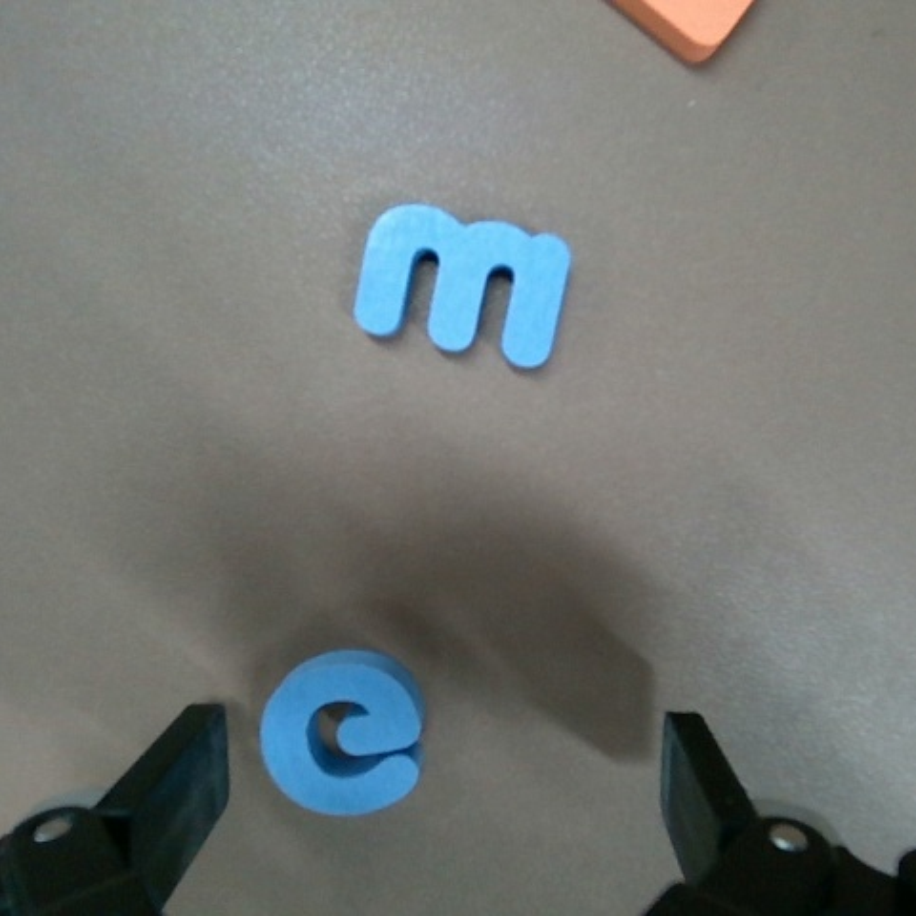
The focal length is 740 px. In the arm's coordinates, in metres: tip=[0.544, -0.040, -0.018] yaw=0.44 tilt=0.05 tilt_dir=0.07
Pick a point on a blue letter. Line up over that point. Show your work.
Blue letter: at (472, 252)
Going straight down, the gripper lands at: (446, 745)
Offset right in the image ≈ 0.009 m
Offset up in the image ≈ 0.103 m
Image right, in the arm's axes = (cos(yaw), sin(yaw)) = (cos(0.44), sin(0.44)) = (0.905, 0.426)
Image up, in the arm's axes = (-sin(yaw), cos(yaw)) = (-0.426, 0.905)
Move = offset right · image right + offset up · image up = 0.009 · (0.905, 0.426) + 0.103 · (-0.426, 0.905) = (-0.036, 0.097) m
Target = tip + move = (0.544, -0.040) + (-0.036, 0.097) = (0.508, 0.057) m
Length of the move = √((-0.036)² + 0.097²) = 0.103 m
Lined up to begin with (within 0.02 m)? 0.103 ≥ 0.02, so no
